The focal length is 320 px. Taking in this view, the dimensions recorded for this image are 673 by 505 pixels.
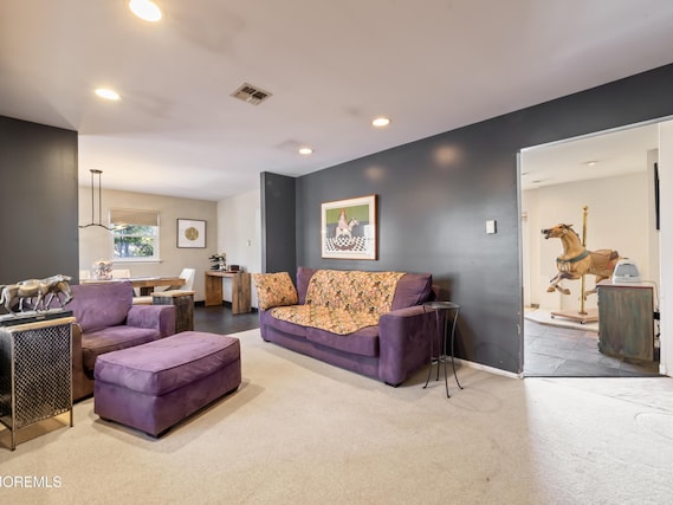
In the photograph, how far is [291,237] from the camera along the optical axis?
194 inches

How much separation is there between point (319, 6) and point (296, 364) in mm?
2854

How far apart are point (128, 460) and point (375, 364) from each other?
71.9 inches

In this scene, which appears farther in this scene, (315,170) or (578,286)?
(578,286)

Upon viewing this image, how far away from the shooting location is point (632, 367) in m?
3.19

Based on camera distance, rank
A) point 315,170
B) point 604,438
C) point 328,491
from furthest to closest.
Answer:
point 315,170 → point 604,438 → point 328,491

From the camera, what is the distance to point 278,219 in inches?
187

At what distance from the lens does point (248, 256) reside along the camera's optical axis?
6403mm

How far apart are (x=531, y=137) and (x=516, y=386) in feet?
6.84

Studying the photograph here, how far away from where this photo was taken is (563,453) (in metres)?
1.80

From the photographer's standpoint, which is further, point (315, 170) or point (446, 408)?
point (315, 170)

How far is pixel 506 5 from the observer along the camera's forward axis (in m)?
1.61

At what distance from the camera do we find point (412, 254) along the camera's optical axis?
3611 millimetres

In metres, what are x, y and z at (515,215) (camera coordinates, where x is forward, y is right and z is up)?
(2.86, 1.56, 0.32)

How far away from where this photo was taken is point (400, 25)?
1.72 meters

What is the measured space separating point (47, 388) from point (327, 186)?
11.8 feet

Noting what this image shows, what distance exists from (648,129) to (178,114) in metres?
4.49

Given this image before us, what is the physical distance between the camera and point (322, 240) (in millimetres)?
4577

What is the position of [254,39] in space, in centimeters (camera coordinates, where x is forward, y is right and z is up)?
(178, -47, 121)

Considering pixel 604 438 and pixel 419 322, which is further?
pixel 419 322

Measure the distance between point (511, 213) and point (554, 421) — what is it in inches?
64.1

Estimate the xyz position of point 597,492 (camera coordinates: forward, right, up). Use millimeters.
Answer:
(1514, 1194, -1102)

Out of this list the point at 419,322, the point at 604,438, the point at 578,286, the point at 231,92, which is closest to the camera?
the point at 604,438
